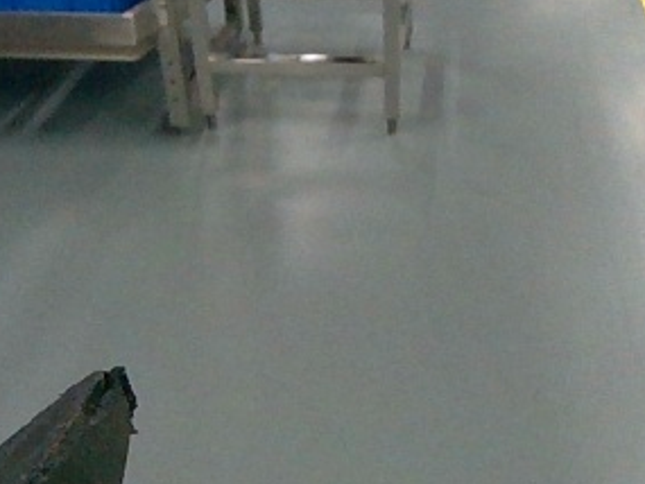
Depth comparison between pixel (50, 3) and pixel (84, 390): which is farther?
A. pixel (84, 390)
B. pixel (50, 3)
B

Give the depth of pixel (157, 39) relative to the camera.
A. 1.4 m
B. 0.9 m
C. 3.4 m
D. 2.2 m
D

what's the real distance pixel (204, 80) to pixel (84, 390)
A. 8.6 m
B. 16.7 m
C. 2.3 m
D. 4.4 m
C

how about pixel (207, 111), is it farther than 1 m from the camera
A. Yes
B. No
A

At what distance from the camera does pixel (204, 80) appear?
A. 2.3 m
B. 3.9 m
A

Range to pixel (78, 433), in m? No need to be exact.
0.1 m

